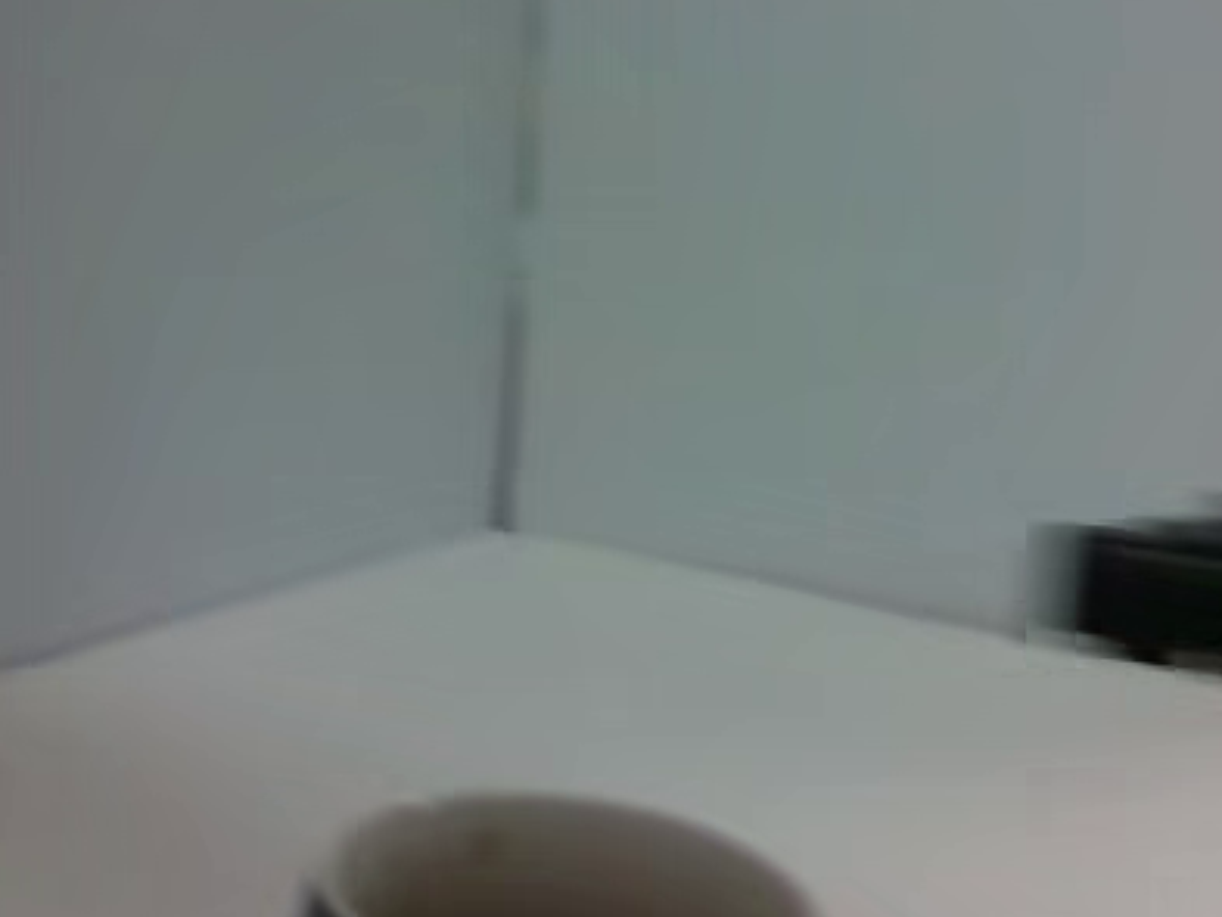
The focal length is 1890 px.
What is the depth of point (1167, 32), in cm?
76.7
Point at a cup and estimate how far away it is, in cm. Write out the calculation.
Position in the image: (474, 881)
Endpoints: (315, 881), (791, 881)
Size in the image = 791 - 315 = 476 px
Actual size ≈ 7.5 cm
Distance from the camera = focal length × actual size / size in the image = 1890 × 7.5 / 476 = 29.8 cm
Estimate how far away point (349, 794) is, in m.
0.567
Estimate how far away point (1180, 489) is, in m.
0.773
